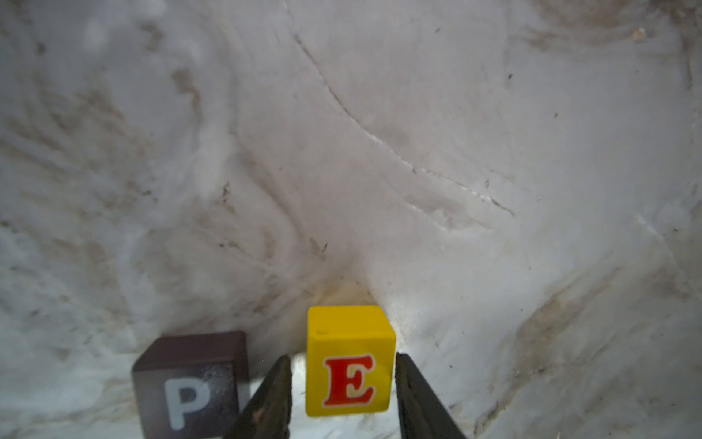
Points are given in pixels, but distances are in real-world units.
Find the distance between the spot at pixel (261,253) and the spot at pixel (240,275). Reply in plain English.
Somewhere around 1.1 centimeters.

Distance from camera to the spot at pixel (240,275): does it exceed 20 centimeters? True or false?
false

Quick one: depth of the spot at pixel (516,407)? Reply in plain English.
Looks like 12.0 centimeters.

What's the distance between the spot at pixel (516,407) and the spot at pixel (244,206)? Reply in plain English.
About 15.2 centimeters.

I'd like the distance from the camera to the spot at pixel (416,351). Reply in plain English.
Roughly 10.5 centimeters.

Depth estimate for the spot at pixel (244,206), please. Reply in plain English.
8.3 centimeters or so.

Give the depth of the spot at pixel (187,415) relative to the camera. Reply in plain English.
Depth: 7.9 centimeters.

